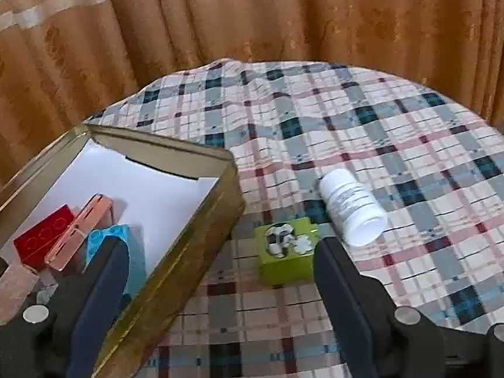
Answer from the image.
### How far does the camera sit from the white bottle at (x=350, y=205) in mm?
234 millimetres or so.

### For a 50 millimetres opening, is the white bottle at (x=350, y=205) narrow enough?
yes

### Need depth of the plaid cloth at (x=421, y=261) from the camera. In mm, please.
That's 219 millimetres.

